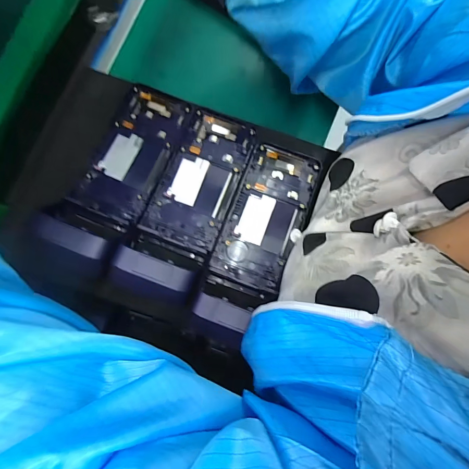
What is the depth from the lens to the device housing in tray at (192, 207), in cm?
33.8
